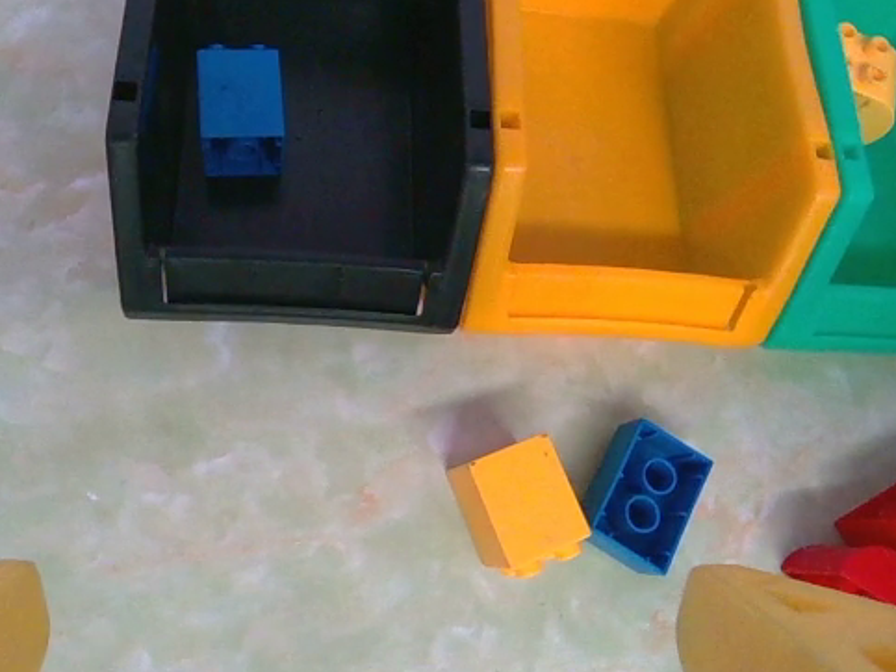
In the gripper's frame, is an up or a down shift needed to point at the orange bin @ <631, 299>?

Down

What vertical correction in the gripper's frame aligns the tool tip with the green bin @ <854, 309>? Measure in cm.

Down 5.6 cm

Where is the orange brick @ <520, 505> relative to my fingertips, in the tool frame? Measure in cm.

Right 5.4 cm; down 10.3 cm; forward 12.0 cm

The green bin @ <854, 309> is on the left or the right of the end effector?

Right

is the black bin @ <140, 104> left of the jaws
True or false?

True

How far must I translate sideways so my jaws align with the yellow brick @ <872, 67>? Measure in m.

Right 0.218 m

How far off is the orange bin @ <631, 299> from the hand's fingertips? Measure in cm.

20.4 cm

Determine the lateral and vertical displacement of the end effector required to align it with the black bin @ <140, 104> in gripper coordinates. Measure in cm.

Left 6.9 cm; up 2.3 cm

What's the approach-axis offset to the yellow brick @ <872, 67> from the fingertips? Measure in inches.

10.3 in

